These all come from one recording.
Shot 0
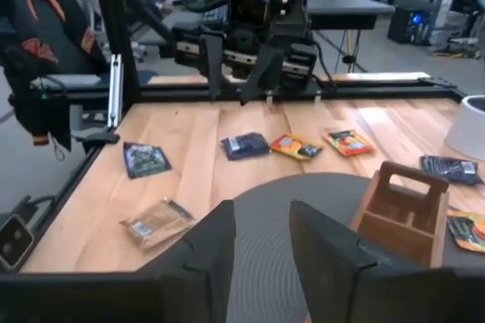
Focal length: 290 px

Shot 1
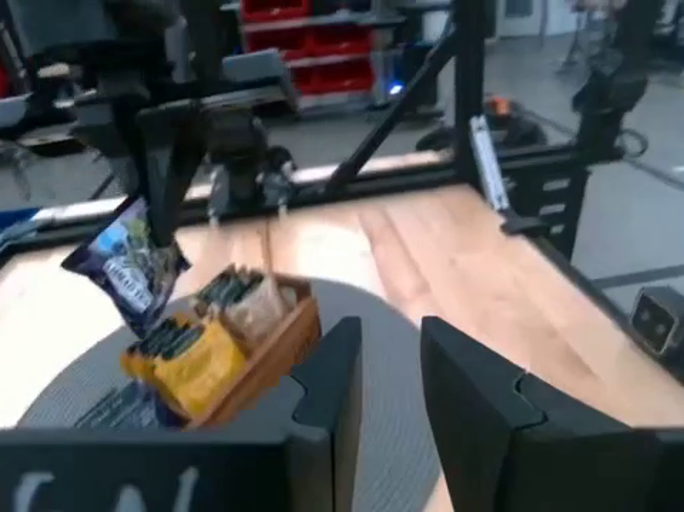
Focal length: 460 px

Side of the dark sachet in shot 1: left.
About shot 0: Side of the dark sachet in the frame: right.
